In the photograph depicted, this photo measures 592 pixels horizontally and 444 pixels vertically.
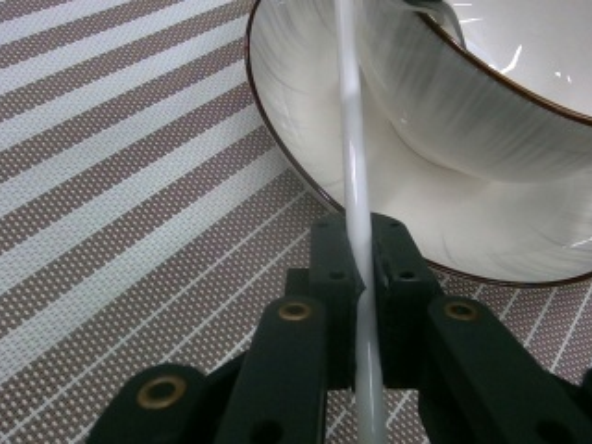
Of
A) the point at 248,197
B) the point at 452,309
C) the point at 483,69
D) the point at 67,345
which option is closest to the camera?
the point at 452,309

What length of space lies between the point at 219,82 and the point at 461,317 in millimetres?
148

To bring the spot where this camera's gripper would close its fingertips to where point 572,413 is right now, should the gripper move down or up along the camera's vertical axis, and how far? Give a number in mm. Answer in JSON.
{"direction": "down", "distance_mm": 16}

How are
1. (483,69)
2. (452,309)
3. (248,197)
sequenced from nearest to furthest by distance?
(452,309) < (483,69) < (248,197)

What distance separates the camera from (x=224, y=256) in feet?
0.46

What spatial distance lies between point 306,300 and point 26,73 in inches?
6.09

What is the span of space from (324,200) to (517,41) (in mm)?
125

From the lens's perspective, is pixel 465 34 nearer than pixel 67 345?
No

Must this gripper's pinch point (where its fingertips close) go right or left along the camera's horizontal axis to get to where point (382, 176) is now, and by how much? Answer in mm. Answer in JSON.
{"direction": "right", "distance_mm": 20}

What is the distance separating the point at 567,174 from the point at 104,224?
0.15 m

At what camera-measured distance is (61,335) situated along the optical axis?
0.12 m

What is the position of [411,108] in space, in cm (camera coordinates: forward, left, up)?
(12.4, -3.6, 3.6)

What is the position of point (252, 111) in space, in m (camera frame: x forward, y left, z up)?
(0.174, 0.019, 0.047)

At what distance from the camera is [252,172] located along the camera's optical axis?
15.9cm

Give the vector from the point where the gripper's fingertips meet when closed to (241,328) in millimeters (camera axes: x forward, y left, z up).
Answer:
(18, 33, -27)

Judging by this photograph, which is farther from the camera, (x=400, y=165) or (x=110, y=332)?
(x=400, y=165)

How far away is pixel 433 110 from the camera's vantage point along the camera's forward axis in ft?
0.39

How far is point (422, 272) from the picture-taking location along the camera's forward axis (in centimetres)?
7.8

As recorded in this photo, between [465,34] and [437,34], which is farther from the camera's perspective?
[465,34]

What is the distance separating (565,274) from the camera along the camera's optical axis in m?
0.13

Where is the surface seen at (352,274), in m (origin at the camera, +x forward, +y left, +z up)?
(0.081, -0.011, -0.011)

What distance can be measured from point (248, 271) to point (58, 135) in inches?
3.39

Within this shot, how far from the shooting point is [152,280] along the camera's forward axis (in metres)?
0.13

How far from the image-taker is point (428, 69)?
11.0 cm

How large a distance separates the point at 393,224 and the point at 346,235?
0.041ft

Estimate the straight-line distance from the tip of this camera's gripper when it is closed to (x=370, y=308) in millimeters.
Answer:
29

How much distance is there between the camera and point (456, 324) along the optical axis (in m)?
0.07
